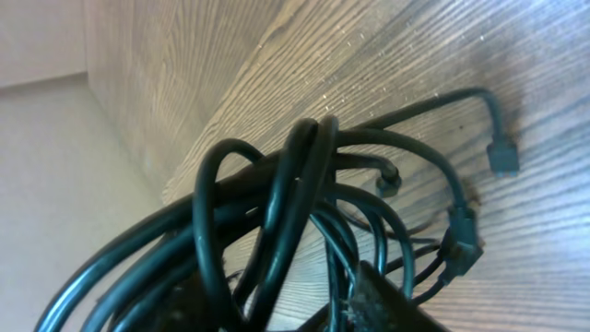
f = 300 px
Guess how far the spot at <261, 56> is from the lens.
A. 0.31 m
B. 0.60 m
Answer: A. 0.31 m
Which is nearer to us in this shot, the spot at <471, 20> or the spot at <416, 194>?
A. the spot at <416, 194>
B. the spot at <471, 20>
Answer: B. the spot at <471, 20>
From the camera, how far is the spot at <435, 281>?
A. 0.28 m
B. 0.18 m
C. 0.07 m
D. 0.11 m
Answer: A. 0.28 m
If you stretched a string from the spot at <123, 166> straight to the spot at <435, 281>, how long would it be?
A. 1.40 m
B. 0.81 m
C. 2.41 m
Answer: B. 0.81 m
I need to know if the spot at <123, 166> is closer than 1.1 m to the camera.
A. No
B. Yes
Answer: B. Yes
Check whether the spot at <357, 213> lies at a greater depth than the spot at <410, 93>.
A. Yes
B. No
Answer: A. Yes
